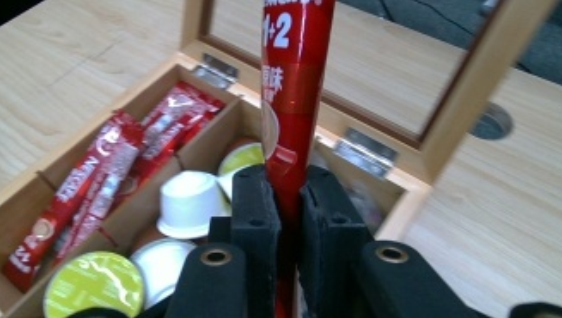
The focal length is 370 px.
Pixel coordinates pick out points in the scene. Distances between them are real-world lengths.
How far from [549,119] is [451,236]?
167mm

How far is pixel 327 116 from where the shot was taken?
264 millimetres

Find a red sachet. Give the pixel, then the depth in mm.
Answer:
[294, 66], 82 mm

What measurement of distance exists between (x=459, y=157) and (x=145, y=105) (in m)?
0.276

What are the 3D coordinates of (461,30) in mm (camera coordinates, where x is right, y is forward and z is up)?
(663, 1450, 476)

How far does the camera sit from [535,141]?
1.169 feet

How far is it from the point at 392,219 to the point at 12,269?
0.263m

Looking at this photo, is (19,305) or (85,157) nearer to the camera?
(19,305)

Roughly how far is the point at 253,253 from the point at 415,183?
0.629 ft

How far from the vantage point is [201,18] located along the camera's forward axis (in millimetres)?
296

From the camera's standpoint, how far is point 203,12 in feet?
0.965

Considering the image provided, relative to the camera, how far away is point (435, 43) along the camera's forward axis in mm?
432

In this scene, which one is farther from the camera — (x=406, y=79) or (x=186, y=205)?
(x=406, y=79)

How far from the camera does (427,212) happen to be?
314 millimetres

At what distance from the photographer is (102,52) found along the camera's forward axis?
1.403 feet

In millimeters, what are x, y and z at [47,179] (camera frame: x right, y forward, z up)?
(-167, 252, -15)

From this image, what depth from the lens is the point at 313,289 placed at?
0.080 metres

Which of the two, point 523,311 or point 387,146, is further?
point 387,146
